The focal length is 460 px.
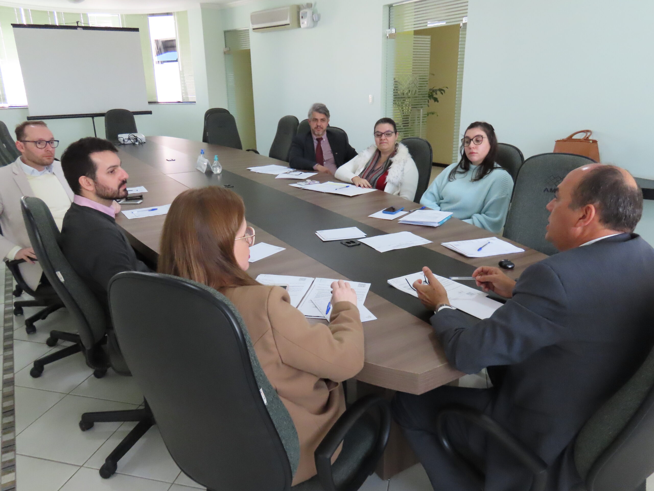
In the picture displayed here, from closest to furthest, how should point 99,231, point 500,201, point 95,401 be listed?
point 99,231 < point 95,401 < point 500,201

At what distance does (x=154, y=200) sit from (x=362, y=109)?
3791mm

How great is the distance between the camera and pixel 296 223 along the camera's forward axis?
239 centimetres

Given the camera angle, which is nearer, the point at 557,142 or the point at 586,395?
the point at 586,395

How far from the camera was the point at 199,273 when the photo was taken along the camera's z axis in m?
1.04

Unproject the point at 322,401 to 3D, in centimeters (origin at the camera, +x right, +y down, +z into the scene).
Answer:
(-1, 39, 117)

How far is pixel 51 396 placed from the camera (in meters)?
2.25

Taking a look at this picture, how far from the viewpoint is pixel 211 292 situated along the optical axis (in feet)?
2.47

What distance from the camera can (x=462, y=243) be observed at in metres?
1.99

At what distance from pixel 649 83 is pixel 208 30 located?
23.1ft

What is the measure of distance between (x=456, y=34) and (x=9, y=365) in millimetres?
6966

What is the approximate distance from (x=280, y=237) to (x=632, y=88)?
3.01 metres

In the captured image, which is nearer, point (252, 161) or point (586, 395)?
point (586, 395)

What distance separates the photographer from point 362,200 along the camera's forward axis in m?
2.87

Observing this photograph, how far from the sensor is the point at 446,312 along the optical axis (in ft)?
4.26

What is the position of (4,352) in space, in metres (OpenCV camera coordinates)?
(-1.82, 0.60, 2.61)

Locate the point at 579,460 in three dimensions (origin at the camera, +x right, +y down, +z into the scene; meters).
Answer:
(0.57, 0.48, 1.04)

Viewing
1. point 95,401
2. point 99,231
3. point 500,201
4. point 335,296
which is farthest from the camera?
point 500,201

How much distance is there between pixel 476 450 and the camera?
1285mm

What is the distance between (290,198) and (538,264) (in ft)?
6.68

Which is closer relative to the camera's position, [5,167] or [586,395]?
[586,395]

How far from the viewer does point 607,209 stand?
3.67 ft

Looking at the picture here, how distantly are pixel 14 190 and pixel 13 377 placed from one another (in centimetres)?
106
